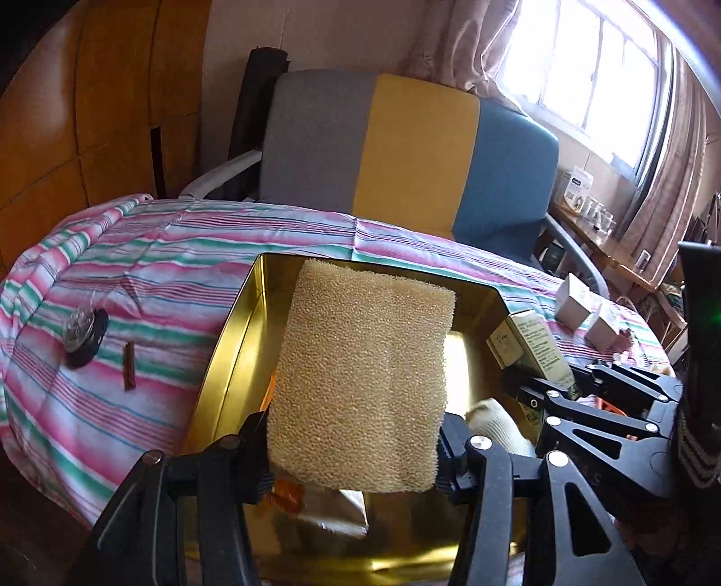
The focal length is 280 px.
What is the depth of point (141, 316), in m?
0.25
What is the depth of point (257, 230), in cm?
40.1
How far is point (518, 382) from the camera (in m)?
0.15
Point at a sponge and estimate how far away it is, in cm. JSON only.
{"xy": [359, 399], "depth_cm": 7.7}
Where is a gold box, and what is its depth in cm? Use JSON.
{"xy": [411, 540], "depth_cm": 14.7}
